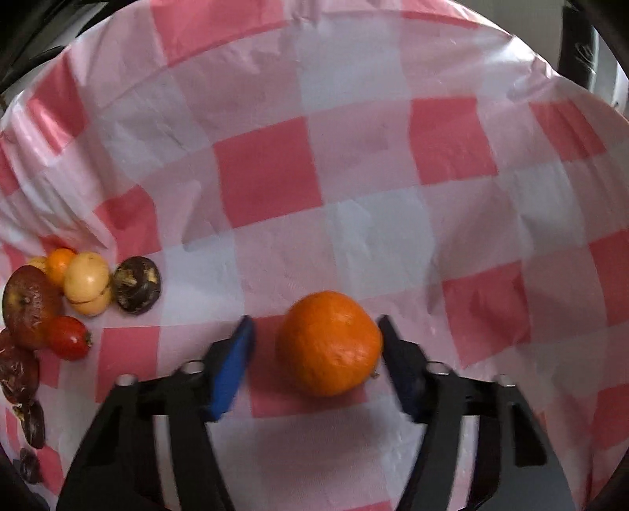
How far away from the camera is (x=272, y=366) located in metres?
0.115

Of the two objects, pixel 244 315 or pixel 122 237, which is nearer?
pixel 244 315

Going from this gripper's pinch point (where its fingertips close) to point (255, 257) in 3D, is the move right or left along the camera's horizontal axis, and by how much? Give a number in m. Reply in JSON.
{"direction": "left", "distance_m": 0.037}

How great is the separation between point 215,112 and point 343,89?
0.065 m

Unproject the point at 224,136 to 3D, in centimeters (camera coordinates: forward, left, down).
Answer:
(11.2, 4.9, -6.7)

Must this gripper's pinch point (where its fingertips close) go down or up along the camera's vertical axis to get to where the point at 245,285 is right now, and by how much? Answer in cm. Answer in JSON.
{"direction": "up", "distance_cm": 2.2}

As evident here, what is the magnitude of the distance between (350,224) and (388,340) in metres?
0.067

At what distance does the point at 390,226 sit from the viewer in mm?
131

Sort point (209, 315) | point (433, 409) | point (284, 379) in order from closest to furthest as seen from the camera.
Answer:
point (433, 409) → point (284, 379) → point (209, 315)

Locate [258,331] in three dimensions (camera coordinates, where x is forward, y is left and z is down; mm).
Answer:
(126, 32, 39)

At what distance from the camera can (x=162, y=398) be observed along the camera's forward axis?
5.9 centimetres

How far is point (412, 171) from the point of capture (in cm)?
12.3

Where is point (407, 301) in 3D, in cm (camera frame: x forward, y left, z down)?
(13.1, -5.2, 2.3)

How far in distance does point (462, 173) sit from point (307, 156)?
9.2 cm

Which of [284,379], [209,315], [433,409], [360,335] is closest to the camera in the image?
[433,409]

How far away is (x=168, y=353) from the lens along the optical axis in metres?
0.115

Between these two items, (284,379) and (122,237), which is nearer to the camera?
(284,379)

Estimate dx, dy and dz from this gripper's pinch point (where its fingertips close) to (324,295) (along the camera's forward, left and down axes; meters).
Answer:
(-0.031, -0.002, -0.023)

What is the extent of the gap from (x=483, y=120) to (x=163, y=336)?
9.49 inches

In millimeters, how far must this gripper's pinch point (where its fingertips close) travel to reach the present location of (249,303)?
42

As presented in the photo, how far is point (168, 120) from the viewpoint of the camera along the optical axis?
9.3cm

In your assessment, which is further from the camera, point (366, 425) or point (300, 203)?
point (300, 203)

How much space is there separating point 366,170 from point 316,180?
28 mm

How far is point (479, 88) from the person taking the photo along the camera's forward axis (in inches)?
3.76

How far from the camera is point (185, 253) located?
147 millimetres

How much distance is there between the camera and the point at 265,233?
5.52 inches

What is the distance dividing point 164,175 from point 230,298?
0.284ft
